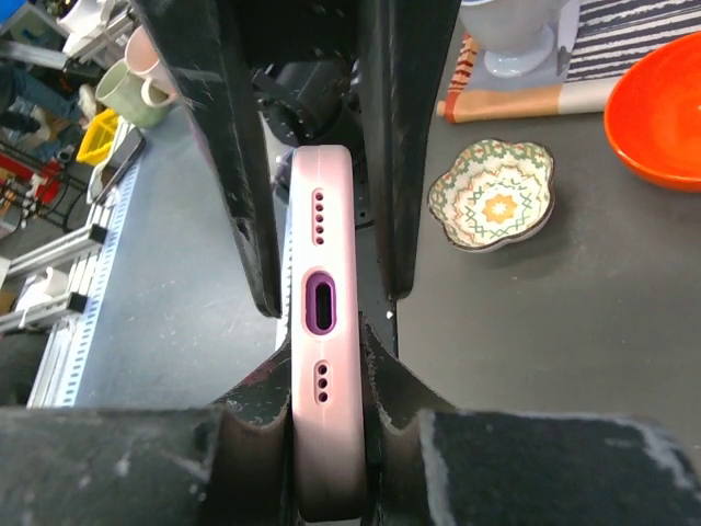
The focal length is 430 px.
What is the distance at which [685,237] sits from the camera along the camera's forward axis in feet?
0.932

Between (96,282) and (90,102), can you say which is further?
(90,102)

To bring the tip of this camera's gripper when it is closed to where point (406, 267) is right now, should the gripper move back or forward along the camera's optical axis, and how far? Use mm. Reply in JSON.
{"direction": "back", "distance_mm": 48}

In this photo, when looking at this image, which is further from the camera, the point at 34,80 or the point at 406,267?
the point at 34,80

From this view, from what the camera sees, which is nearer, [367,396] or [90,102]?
[367,396]

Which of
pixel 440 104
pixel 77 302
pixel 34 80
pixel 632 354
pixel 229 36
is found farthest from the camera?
pixel 34 80

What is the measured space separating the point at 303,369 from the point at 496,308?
0.927 feet

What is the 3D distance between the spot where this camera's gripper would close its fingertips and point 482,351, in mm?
208

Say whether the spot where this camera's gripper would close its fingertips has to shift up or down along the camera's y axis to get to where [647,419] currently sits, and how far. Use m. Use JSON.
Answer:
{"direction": "down", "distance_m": 0.072}

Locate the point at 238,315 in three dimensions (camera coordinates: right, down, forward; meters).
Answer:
(-0.122, 0.053, 0.468)

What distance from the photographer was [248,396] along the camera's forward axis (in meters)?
0.081

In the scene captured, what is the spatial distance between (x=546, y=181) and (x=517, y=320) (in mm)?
106

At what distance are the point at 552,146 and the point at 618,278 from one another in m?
0.128

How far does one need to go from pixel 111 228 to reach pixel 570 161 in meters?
0.682

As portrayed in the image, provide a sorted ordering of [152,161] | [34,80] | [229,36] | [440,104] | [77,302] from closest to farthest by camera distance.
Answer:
[229,36] → [440,104] → [77,302] → [152,161] → [34,80]

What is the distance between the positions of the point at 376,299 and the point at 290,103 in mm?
184

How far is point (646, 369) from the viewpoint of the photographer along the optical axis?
267 mm

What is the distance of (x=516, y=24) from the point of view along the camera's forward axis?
0.353m

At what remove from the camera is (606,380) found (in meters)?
0.276

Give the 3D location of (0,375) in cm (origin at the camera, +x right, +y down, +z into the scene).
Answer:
(-55.6, 17.3, 67.4)

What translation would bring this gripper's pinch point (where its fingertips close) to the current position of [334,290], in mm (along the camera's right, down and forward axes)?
(1, -16, -69)

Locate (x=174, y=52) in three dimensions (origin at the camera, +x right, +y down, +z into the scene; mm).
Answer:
(-32, -39, 78)

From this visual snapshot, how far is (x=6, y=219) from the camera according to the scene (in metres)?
3.280

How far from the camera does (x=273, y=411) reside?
0.072 meters

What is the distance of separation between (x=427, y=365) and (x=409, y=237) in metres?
0.263

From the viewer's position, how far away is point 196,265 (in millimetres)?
542

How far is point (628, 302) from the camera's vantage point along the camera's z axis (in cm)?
28.6
